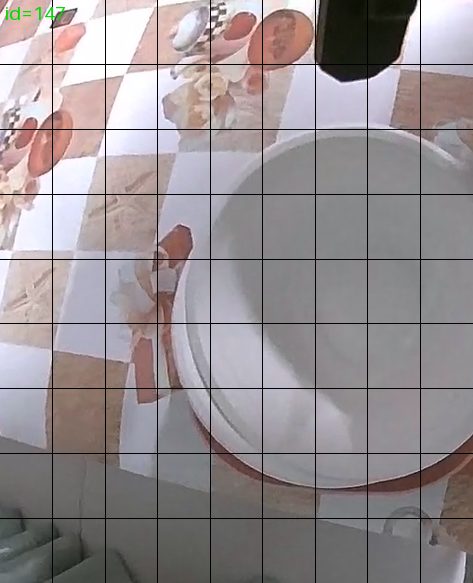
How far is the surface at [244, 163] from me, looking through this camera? 12.9 inches
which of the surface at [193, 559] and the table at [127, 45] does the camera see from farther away the surface at [193, 559]
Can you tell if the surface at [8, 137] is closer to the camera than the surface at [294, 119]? no
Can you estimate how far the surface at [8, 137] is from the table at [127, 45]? 4.8 inches
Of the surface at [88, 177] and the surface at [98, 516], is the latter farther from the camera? yes
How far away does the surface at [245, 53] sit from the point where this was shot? 13.6 inches
